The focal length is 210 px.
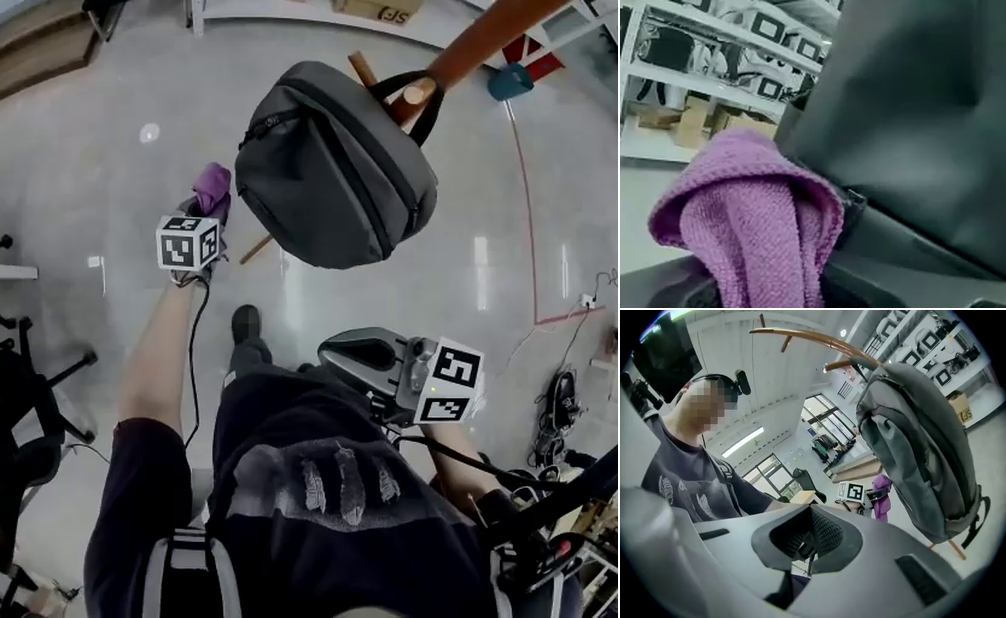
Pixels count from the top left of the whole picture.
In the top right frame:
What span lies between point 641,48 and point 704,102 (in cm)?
56.5

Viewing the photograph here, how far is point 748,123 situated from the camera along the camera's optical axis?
1.456 m

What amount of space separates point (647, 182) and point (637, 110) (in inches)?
23.89

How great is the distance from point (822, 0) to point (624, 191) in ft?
5.833

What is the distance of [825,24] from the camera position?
1.766m

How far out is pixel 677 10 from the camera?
2.619ft

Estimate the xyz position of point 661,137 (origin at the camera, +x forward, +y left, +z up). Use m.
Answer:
(1.226, 1.025, 0.104)

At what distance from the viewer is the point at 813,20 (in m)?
1.754

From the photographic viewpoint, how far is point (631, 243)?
70.6 centimetres

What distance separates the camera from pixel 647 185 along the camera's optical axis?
1052 millimetres

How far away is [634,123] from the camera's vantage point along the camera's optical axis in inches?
47.83

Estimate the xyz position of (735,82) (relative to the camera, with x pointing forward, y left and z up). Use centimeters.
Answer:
(151.4, 58.9, 55.5)

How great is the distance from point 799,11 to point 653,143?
1593 millimetres

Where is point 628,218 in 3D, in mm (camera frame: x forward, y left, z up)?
(793, 894, -339)

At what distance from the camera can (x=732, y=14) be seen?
1.199 meters

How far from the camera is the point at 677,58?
3.653 ft
